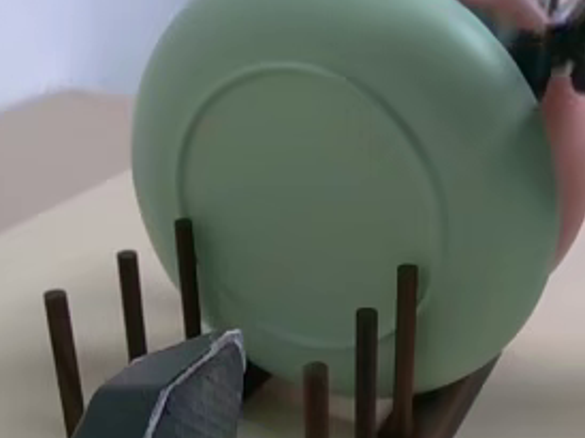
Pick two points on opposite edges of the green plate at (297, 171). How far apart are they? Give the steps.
Real size ≈ 16.9 cm
Endpoints: (133, 171), (554, 171)
Size in pixels = 554 - 133 = 421 px
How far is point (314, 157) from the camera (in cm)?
31.0
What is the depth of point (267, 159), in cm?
31.7
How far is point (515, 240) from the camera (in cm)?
30.3
